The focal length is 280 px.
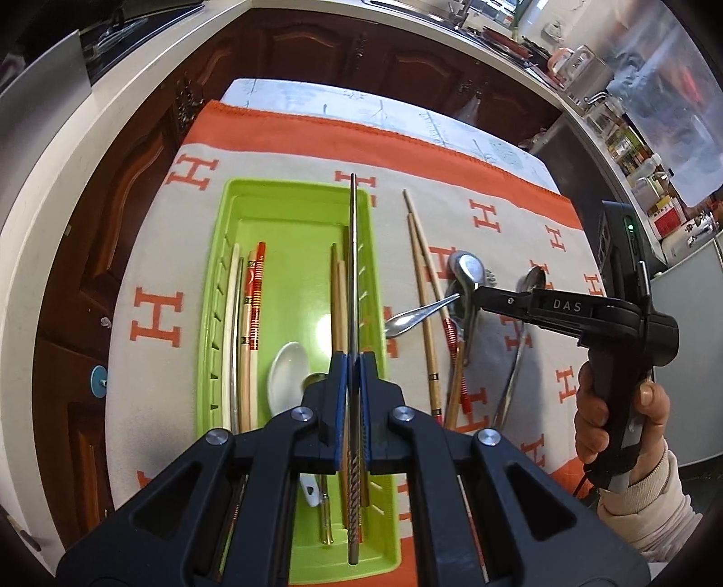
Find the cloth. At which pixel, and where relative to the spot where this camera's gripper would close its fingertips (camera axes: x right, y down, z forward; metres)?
(154, 252), offset (-0.172, -0.061, 0.062)

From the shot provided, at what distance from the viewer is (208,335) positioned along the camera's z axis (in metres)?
0.154

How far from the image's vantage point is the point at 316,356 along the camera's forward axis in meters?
0.204

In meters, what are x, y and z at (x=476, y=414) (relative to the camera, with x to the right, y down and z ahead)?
(0.112, 0.121, 0.219)

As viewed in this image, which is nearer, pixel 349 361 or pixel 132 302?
pixel 349 361

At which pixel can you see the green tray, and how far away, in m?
[217, 288], 0.178 m

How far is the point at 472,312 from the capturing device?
0.789 ft

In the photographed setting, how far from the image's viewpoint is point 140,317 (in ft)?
0.562

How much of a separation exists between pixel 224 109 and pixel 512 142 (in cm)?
105.8

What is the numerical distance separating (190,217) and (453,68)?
2.815 feet

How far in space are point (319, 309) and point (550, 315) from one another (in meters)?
0.171

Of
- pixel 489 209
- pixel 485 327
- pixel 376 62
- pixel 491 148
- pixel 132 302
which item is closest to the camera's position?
pixel 132 302

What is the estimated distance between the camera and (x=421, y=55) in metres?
0.594

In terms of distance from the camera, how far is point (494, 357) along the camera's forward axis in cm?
24.8

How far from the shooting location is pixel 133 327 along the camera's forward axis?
166 mm

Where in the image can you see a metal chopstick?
(354,252)

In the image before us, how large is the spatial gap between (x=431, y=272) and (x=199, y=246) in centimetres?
21.3

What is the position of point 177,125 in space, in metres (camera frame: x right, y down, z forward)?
(-0.288, -0.257, 0.329)

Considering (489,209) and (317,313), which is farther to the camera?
(489,209)

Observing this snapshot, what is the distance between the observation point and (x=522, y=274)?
307mm
